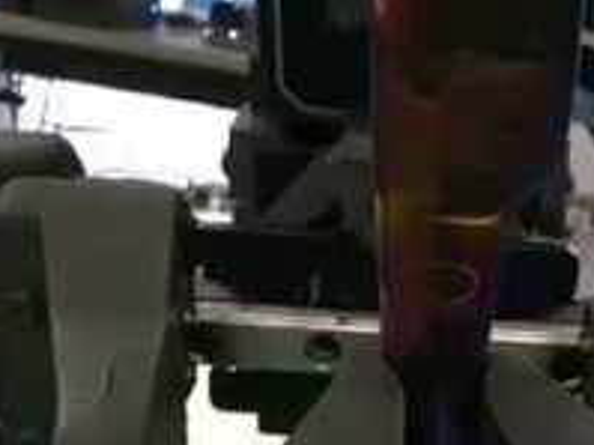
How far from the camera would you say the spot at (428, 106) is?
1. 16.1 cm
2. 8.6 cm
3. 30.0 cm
2.
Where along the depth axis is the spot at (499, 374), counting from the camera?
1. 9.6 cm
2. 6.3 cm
1.
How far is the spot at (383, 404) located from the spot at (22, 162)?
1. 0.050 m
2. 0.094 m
2.
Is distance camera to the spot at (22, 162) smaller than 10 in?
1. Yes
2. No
1.
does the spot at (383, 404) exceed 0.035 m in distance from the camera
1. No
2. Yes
2.
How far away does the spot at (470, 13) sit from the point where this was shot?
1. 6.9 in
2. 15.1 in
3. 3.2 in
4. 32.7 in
3.
